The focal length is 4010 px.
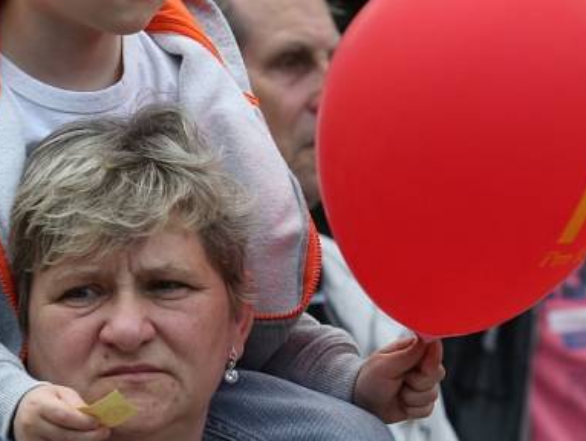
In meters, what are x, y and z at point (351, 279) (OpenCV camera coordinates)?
(0.10, 0.11, 7.18)

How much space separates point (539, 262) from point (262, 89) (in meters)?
2.24

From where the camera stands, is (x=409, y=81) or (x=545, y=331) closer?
(x=409, y=81)

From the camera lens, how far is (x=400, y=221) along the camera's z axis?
5.17 m

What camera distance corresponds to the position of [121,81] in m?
5.49

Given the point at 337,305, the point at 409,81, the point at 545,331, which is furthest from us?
the point at 545,331

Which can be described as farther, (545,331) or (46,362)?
(545,331)

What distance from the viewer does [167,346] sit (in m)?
5.18

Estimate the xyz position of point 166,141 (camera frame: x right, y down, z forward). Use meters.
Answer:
(-0.17, -0.11, 5.38)

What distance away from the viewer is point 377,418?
568cm

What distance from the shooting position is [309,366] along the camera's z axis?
229 inches

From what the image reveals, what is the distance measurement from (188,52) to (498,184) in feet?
2.31

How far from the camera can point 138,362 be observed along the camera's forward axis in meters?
5.12

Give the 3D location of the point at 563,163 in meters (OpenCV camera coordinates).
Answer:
(0.35, -0.07, 5.17)

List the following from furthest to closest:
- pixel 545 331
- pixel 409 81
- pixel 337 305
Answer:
pixel 545 331 → pixel 337 305 → pixel 409 81

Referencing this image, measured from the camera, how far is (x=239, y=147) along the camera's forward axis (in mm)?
5572

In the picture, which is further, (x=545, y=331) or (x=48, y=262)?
(x=545, y=331)

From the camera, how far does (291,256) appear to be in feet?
18.3

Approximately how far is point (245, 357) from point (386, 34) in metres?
0.83

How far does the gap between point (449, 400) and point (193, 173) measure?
2.91 m

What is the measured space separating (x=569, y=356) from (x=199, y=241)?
11.1 feet

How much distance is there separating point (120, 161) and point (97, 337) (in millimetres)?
256

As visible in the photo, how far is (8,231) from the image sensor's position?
5.14 m
